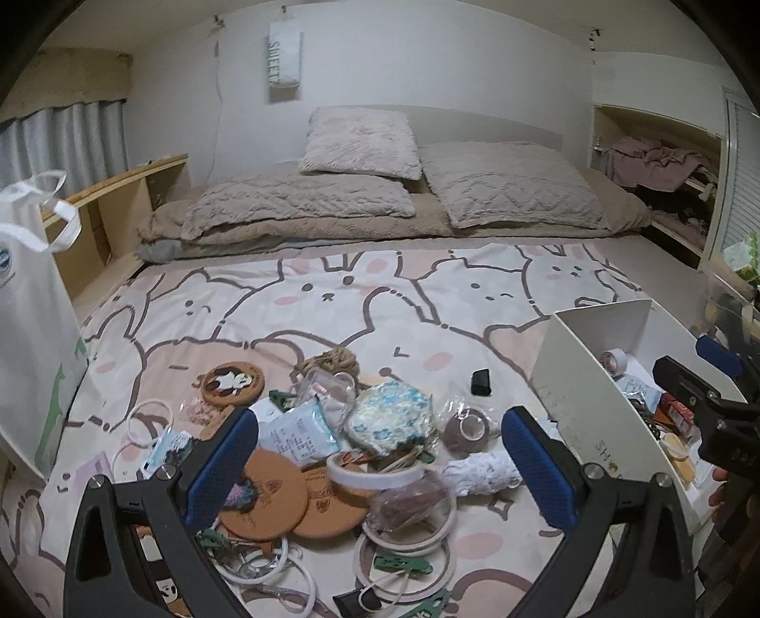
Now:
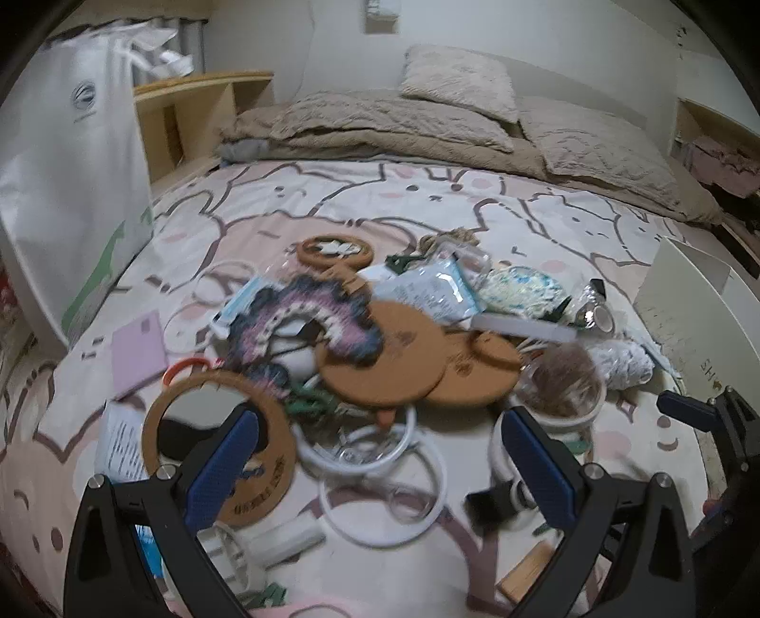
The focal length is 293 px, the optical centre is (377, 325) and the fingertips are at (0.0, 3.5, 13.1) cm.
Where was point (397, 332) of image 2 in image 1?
[267, 481]
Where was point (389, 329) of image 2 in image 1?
[261, 480]
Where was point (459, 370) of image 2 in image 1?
[318, 506]
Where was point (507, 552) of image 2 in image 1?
out of view
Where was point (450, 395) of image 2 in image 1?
[311, 529]
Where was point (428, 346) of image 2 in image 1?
[290, 492]
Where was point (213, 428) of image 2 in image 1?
[159, 559]
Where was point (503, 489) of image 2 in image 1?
[355, 595]
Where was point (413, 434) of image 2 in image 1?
[287, 557]
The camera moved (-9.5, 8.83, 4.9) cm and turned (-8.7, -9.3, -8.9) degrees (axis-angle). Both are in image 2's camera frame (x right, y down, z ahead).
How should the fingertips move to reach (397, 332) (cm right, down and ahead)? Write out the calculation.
Same point in image 1: (267, 481)
Lens distortion: too large to triangulate
Depth by eye ≈ 21.5 cm
Right of the camera = (x − centre x) × depth / focal length = (397 − 377) × 21.5 / 293 = 1.5 cm
Down from the camera = (y − centre y) × depth / focal length = (332 − 325) × 21.5 / 293 = 0.5 cm
Offset = (right, down, depth) − fingertips = (1.5, 0.5, 21.5) − (0.0, 3.5, 13.1) = (1.5, -3.0, 8.4) cm
Is that point where the fingertips would close? no
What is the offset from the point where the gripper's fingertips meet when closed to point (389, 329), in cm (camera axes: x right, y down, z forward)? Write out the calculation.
Same point in image 1: (261, 480)
Lens distortion: too large to triangulate
Depth by eye ≈ 21.7 cm
Right of the camera = (x − centre x) × depth / focal length = (389 − 377) × 21.7 / 293 = 0.9 cm
Down from the camera = (y − centre y) × depth / focal length = (329 − 325) × 21.7 / 293 = 0.3 cm
Offset = (right, down, depth) − fingertips = (0.9, 0.3, 21.7) − (0.0, 3.5, 13.1) = (0.9, -3.2, 8.6) cm
Is that point where the fingertips would close? no
